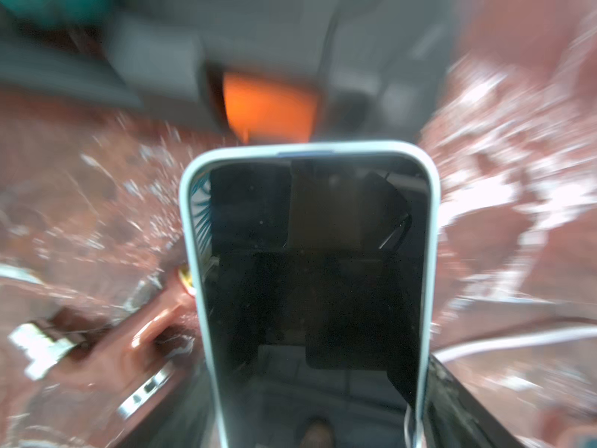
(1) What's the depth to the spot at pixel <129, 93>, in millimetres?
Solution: Somewhere near 114 millimetres.
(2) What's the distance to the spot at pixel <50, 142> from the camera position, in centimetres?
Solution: 16.2 centimetres, roughly.
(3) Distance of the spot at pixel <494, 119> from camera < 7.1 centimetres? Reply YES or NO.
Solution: NO
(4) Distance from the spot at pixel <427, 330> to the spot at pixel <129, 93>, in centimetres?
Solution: Close to 14.8 centimetres.
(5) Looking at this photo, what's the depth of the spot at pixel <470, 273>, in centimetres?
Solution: 17.6 centimetres, roughly.
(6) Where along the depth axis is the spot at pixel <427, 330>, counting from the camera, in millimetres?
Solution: 80 millimetres.
